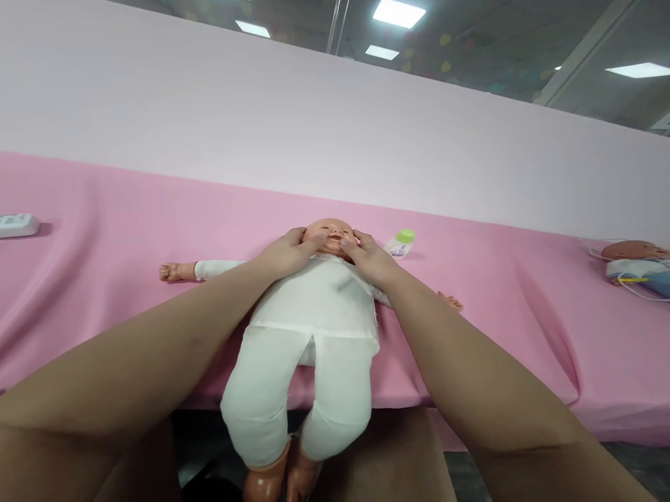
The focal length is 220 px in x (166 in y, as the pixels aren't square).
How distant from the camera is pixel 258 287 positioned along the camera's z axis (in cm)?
28.9

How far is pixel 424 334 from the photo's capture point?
0.940ft

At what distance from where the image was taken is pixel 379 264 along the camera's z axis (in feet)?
1.09

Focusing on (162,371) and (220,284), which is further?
(220,284)

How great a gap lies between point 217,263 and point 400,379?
0.33 m

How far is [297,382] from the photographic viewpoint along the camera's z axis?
9.83 inches

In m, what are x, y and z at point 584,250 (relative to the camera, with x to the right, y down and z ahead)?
(0.960, -0.002, 0.925)

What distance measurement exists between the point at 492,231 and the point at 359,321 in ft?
2.87

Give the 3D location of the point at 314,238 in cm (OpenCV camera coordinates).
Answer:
(-3.2, -2.5, 34.5)

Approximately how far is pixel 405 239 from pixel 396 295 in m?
0.23

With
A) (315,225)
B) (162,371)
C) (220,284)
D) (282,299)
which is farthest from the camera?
(315,225)

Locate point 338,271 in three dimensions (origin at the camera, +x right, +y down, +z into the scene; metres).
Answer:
(0.005, 0.041, 0.343)

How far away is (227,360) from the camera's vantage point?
0.24 metres

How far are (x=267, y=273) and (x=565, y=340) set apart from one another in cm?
51.4

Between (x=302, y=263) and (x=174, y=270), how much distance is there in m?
0.21

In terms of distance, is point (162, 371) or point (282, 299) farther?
point (282, 299)

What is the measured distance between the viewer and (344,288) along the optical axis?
318 millimetres

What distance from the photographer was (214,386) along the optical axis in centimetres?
22.9

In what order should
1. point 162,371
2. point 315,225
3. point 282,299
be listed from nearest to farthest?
point 162,371
point 282,299
point 315,225

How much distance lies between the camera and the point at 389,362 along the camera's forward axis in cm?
29.6

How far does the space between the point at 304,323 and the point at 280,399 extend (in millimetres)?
90

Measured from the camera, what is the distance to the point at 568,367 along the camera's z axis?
362 mm

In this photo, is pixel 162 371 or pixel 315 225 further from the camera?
pixel 315 225
